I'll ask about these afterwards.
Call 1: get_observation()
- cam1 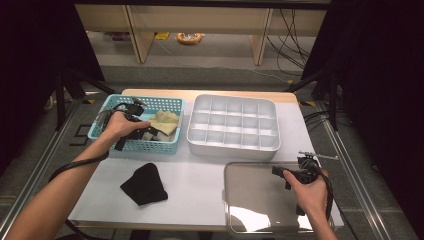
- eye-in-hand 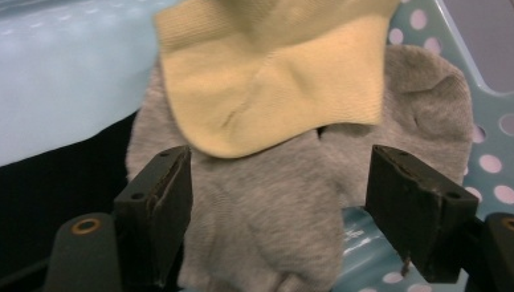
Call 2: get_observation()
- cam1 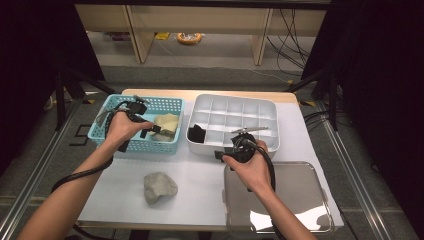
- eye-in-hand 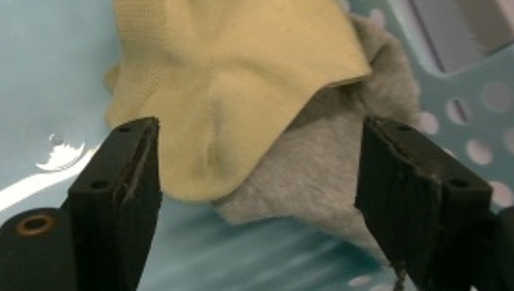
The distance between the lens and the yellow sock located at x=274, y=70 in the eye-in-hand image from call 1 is 12.3 centimeters.
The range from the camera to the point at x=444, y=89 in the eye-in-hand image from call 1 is 13.2 centimeters.
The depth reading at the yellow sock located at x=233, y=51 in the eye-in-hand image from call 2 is 14.4 centimeters.
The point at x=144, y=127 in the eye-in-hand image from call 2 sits 9.3 centimeters from the camera.
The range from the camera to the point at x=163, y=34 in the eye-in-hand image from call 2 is 14.1 centimeters.
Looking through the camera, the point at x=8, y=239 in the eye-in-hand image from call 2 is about 6.1 centimeters away.
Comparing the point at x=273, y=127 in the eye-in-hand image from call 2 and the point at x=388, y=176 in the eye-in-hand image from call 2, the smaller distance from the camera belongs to the point at x=388, y=176 in the eye-in-hand image from call 2.
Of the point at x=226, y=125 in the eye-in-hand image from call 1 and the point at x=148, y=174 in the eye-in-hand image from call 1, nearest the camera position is the point at x=148, y=174 in the eye-in-hand image from call 1.
